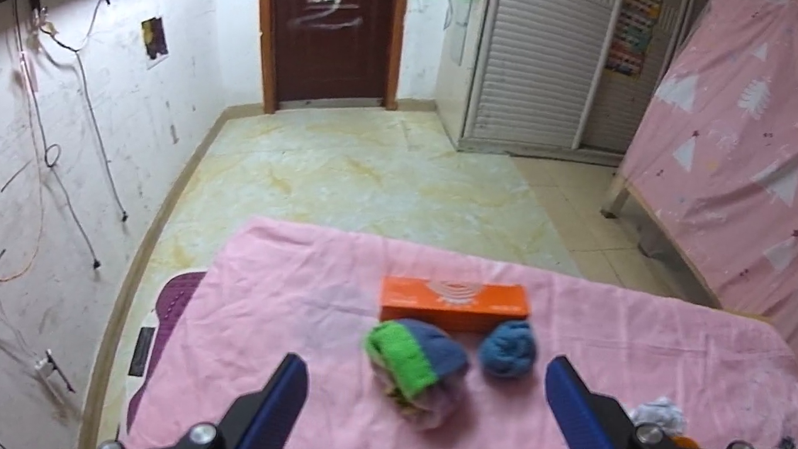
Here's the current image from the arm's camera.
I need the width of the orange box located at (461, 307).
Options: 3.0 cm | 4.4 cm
3.0 cm

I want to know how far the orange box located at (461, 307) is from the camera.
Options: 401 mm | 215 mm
215 mm

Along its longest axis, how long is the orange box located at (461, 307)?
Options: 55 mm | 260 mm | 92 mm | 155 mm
92 mm

